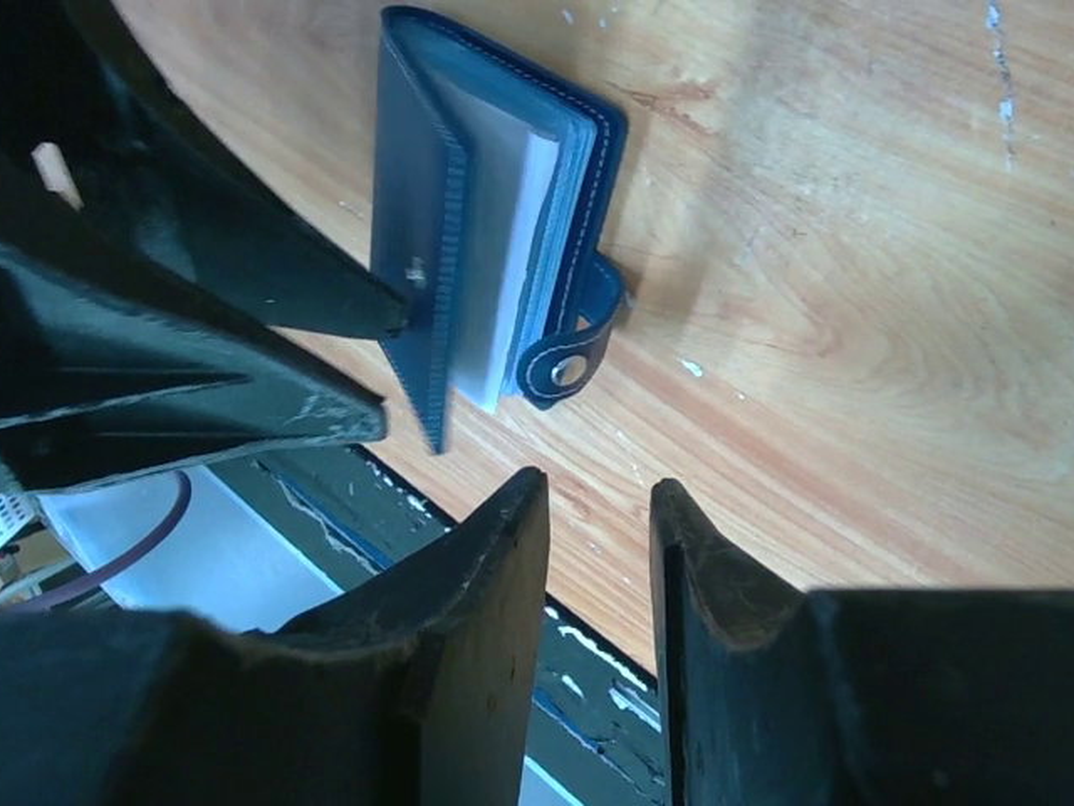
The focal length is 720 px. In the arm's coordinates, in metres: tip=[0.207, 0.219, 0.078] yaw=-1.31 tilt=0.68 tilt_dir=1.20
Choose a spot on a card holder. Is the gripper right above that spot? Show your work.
Card holder: at (500, 138)
Where the gripper would land: (735, 370)
Offset right in the image ~ -0.059 m
Offset up in the image ~ 0.059 m
Image right, in the arm's axes = (cos(yaw), sin(yaw)) = (cos(-1.31), sin(-1.31)) = (0.258, -0.966)
Image up, in the arm's axes = (-sin(yaw), cos(yaw)) = (0.966, 0.258)
Move = offset right * image right + offset up * image up = -0.059 * (0.258, -0.966) + 0.059 * (0.966, 0.258) = (0.042, 0.072) m
Target = tip + move = (0.207, 0.219) + (0.042, 0.072) = (0.249, 0.291) m
Distance to move = sqrt(0.042**2 + 0.072**2) = 0.083 m
Lined up (within 0.02 m)? 0.083 >= 0.02, so no
